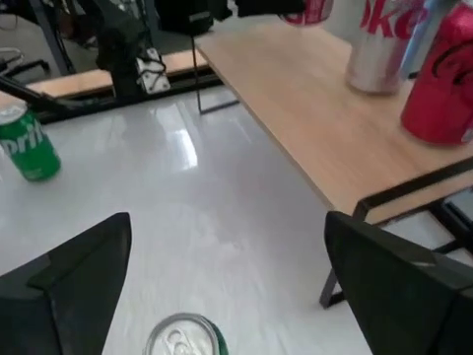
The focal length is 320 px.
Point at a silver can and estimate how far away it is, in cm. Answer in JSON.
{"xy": [394, 20], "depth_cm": 31.3}
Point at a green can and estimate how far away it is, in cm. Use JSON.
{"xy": [18, 129], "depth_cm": 46.7}
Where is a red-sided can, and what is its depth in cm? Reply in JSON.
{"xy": [315, 14], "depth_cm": 38.0}
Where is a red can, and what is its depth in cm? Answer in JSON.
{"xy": [467, 75], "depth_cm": 24.9}
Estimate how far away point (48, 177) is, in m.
0.550
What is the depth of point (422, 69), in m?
0.283
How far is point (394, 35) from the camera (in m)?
0.321
